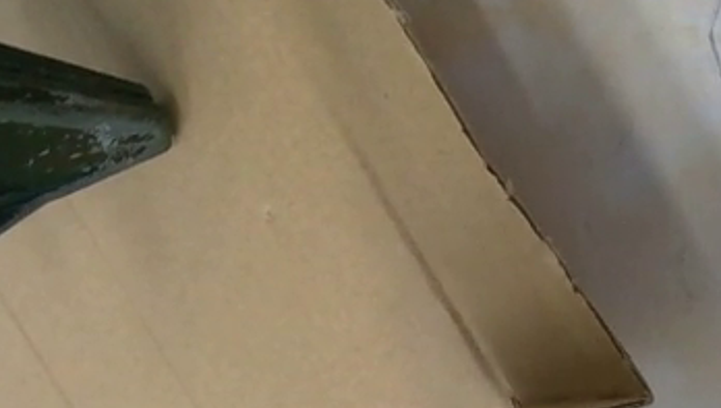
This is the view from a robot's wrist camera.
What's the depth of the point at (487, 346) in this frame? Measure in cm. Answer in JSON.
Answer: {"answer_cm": 15.3}
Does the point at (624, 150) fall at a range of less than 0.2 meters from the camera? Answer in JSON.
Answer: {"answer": true}
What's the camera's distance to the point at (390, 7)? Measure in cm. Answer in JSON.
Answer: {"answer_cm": 14.9}
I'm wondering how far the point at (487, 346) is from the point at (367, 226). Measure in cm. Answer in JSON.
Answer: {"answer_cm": 3.2}
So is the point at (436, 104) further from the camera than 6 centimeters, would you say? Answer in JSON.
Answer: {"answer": true}
